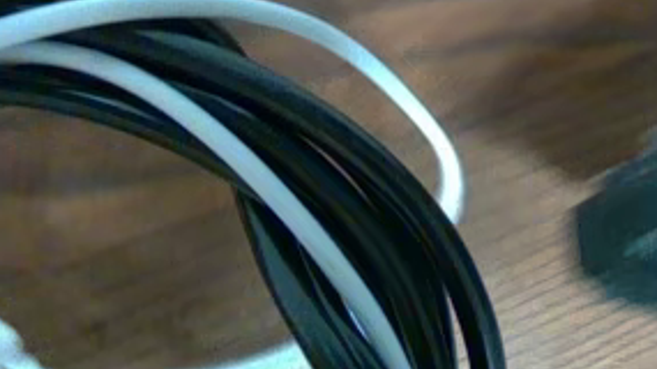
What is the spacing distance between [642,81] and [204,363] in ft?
0.450

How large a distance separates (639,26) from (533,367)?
0.324 ft

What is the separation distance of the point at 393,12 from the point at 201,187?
6.5cm

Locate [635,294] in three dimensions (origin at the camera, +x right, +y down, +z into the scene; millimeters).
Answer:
(55, 19, 127)

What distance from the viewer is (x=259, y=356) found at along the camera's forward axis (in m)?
0.184

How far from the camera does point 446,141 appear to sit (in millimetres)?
194

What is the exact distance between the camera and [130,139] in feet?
0.619

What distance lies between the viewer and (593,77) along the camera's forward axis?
7.83 inches

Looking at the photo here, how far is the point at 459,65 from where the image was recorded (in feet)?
0.645

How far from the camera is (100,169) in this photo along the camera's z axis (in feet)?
0.615

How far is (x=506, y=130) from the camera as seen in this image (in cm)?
19.5

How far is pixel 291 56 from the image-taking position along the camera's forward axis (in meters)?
0.194

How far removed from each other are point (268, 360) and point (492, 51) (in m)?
0.098

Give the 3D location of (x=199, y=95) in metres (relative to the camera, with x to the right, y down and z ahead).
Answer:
(-0.015, -0.011, 0.099)

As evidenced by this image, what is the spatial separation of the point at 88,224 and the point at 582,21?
0.445ft

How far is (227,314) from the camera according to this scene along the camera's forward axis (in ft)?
0.607

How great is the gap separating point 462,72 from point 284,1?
0.047 m

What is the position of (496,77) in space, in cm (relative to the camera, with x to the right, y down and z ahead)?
(4.5, -2.8, 19.7)
